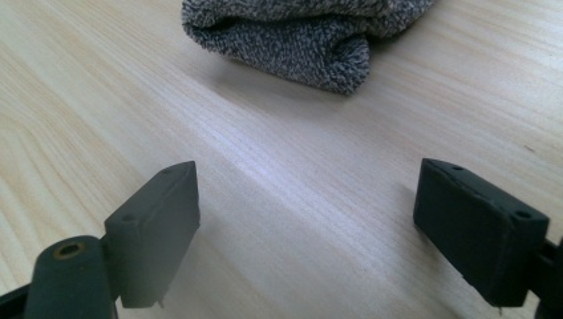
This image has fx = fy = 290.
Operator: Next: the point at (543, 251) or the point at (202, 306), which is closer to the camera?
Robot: The point at (543, 251)
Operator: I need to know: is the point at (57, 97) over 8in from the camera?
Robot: Nope
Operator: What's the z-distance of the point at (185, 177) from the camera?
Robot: Approx. 3in
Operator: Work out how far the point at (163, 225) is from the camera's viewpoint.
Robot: Approx. 3in
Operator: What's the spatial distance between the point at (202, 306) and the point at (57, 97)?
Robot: Approx. 5in
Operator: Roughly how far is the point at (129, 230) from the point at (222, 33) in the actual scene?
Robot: Approx. 4in
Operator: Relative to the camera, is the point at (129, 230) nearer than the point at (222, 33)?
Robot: Yep
